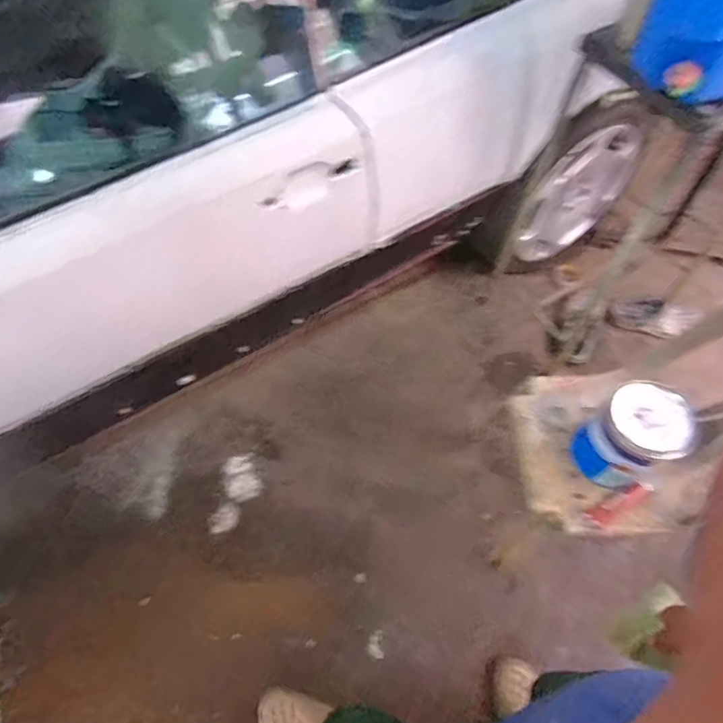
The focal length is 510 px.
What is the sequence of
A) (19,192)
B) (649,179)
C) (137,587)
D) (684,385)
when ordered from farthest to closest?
(649,179) > (684,385) > (137,587) > (19,192)

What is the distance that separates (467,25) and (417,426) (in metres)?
1.056

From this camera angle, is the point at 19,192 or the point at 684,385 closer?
the point at 19,192

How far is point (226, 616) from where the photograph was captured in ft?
4.229

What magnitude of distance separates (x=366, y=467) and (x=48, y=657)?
3.077ft

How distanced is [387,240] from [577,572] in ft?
3.148

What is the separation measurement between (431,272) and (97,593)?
53.88 inches

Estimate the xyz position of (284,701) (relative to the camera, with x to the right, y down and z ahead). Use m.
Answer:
(-0.175, 0.770, 1.156)

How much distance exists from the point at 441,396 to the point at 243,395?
2.061 feet

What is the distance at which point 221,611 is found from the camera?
1294mm

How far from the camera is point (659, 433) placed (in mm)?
955

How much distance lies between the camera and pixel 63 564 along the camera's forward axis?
138.7 centimetres

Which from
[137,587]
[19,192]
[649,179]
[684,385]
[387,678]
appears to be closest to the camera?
[19,192]

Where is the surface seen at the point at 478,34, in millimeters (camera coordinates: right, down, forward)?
(248, -695, 1102)

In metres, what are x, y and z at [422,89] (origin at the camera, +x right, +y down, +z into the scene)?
(0.139, -0.622, 1.186)

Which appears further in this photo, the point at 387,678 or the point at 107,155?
the point at 387,678

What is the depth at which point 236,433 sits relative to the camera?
1.556 meters

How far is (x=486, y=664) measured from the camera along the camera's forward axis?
1.231 m

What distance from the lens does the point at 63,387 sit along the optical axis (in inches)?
48.12

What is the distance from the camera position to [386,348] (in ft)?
5.559

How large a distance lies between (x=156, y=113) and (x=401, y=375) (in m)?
1.000

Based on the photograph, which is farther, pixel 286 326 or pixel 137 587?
pixel 286 326

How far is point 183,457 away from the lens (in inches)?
59.18
